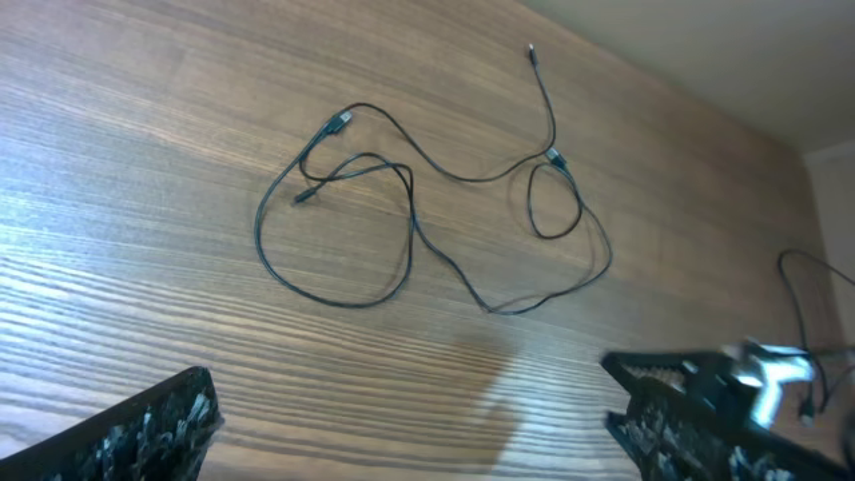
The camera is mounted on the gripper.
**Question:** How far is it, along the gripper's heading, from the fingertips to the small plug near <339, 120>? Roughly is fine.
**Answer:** 15 inches

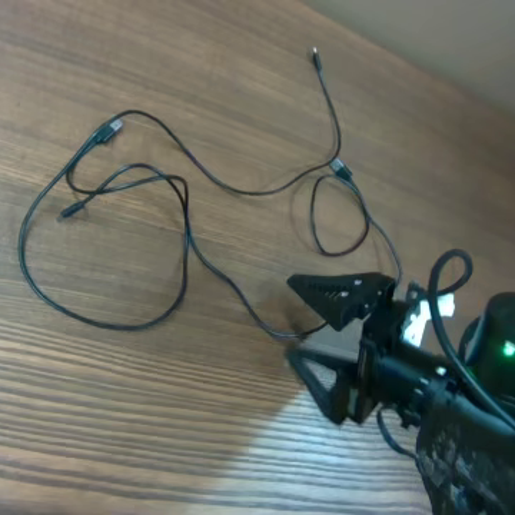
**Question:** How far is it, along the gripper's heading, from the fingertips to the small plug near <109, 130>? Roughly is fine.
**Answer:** 15 inches

